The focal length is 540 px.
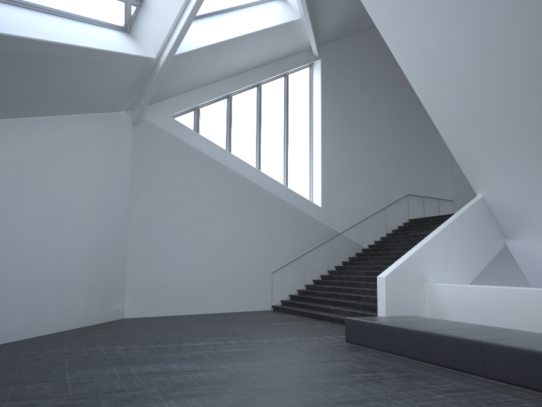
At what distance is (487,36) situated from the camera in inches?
427

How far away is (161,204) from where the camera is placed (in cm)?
1658

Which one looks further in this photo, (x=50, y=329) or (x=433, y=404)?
(x=50, y=329)

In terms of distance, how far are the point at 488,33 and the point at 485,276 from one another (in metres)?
15.3

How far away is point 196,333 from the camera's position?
12176mm

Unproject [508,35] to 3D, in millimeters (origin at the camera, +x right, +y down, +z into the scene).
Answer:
(4625, -3257, 10397)

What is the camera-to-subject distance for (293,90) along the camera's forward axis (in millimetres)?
21047

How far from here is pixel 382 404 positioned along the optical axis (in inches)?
234

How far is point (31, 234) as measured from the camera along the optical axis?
11.4 m

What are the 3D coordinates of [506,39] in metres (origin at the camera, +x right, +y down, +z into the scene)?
(4.64, -3.22, 10.52)

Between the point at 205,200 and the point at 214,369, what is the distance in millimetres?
9955

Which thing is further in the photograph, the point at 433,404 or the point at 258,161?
the point at 258,161

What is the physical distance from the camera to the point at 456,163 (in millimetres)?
25745

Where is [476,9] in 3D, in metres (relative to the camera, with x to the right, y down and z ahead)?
(4.02, -3.79, 10.47)

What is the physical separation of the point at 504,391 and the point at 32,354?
24.0 feet

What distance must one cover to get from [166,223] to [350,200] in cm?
805

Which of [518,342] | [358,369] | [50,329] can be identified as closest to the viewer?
[518,342]

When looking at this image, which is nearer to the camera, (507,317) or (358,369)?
(358,369)

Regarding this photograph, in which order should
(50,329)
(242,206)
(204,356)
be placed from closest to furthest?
(204,356)
(50,329)
(242,206)

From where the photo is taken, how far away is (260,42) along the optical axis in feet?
58.6

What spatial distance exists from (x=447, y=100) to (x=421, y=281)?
4.68 m

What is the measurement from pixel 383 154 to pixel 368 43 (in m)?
4.76

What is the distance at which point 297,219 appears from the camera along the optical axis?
1981cm
